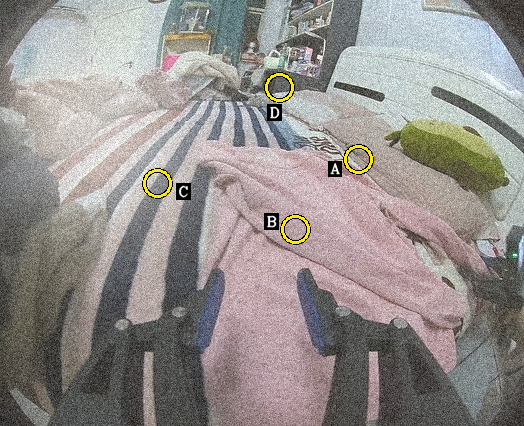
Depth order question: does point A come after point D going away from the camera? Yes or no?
No.
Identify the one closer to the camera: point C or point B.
point B
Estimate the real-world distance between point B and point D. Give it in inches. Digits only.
55.4
